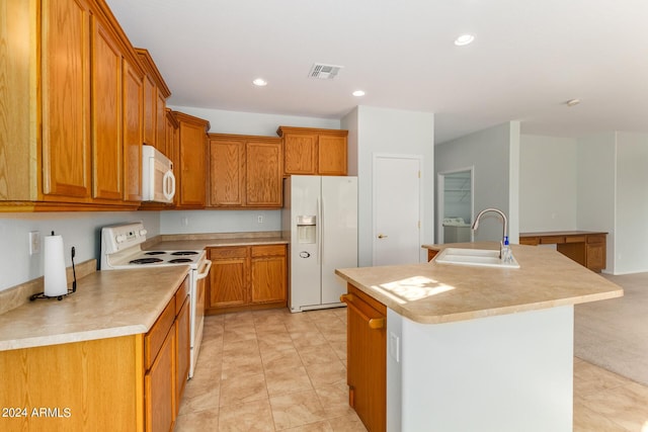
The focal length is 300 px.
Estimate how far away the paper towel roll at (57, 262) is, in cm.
148.8
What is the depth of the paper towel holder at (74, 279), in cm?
148.1
